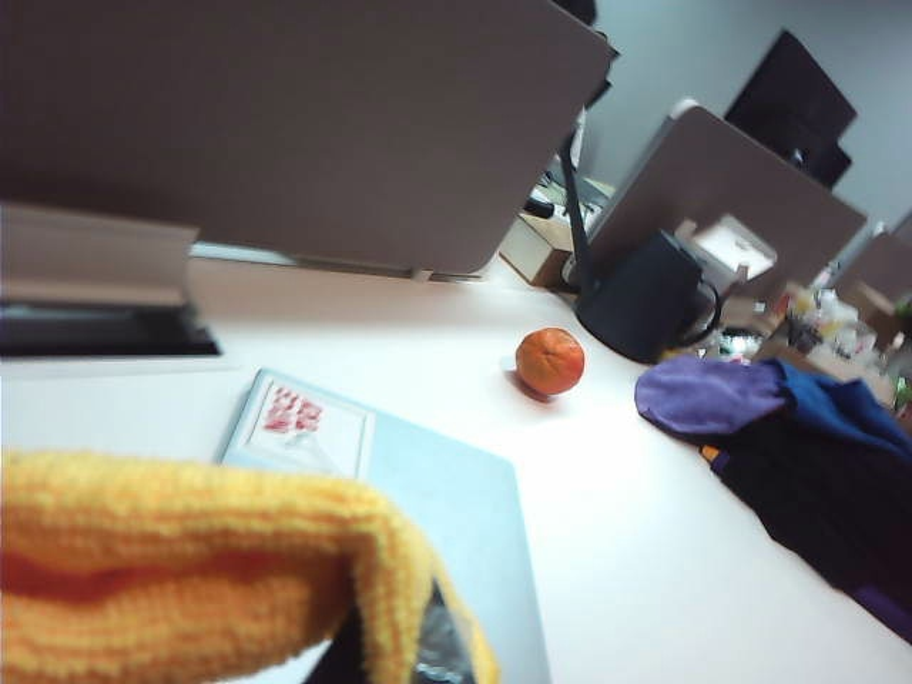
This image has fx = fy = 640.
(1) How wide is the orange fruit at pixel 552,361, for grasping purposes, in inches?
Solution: I'd put it at 3.4 in.
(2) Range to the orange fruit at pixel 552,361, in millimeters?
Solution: About 714 mm from the camera.
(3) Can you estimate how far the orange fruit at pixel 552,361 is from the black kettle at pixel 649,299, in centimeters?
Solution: Around 33.1 cm.
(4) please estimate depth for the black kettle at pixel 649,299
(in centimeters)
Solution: Somewhere near 97.8 cm.
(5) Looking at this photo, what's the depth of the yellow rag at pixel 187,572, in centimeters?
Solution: Maybe 8.9 cm.
